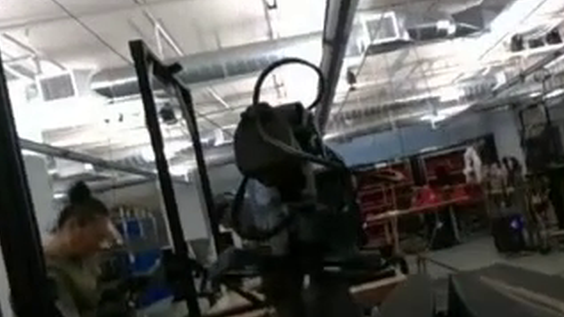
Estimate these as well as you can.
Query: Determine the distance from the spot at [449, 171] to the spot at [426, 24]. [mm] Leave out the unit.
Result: 1431
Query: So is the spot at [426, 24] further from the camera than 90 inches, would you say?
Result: Yes
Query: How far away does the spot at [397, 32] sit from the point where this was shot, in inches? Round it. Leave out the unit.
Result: 211
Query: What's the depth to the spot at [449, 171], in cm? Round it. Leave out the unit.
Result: 551
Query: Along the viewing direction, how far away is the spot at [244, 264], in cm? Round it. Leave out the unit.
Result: 60
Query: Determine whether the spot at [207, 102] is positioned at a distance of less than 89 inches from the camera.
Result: No
